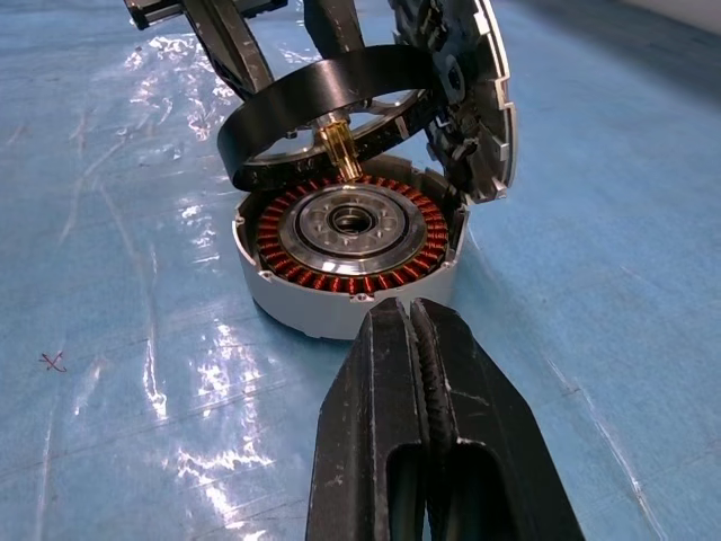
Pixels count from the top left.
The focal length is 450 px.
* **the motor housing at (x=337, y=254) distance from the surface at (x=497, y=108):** 71 mm
